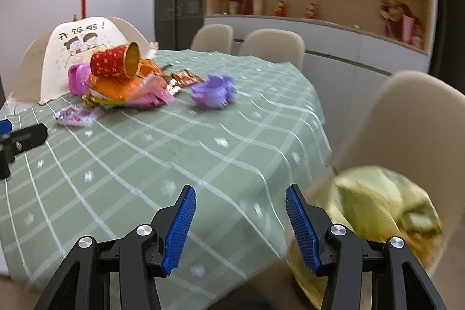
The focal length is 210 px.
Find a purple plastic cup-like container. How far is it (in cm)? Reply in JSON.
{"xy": [213, 91], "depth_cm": 33.2}
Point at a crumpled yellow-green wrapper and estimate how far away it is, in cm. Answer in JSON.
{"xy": [376, 208], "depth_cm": 25.7}
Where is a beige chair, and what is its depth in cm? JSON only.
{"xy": [420, 127], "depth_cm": 39.8}
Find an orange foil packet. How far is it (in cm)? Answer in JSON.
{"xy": [121, 86], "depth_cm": 31.5}
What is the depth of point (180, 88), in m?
0.442
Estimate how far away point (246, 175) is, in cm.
22.4
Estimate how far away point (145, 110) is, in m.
0.349
